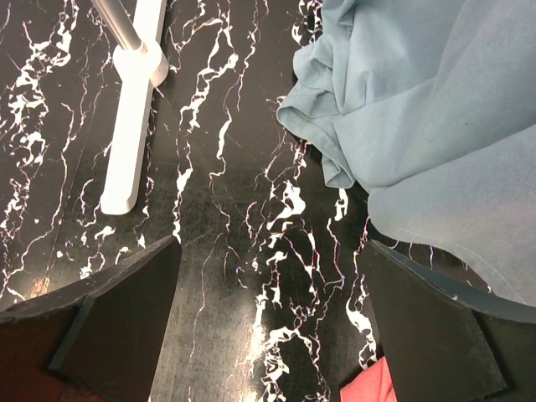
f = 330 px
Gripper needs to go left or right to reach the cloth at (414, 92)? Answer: right
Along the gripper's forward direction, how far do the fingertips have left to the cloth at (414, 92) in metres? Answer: 0.177 m
